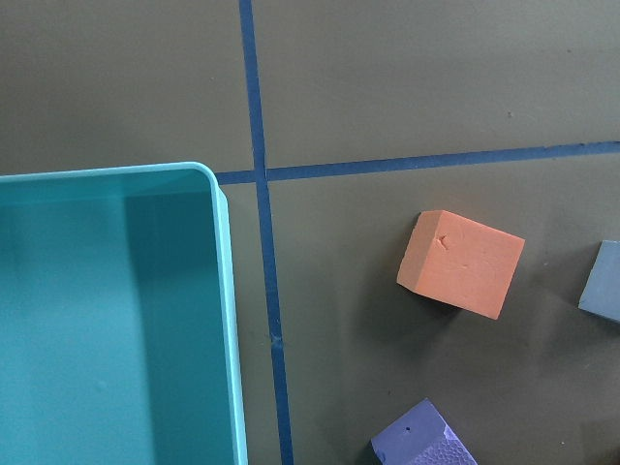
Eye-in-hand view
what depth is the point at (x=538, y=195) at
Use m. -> around 0.372 m
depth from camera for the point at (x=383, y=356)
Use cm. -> around 37.1 cm
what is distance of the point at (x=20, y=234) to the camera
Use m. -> around 0.351 m
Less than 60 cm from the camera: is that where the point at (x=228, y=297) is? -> yes
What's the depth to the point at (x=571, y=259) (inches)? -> around 14.8 in
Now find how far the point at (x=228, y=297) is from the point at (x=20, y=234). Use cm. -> around 19.8 cm
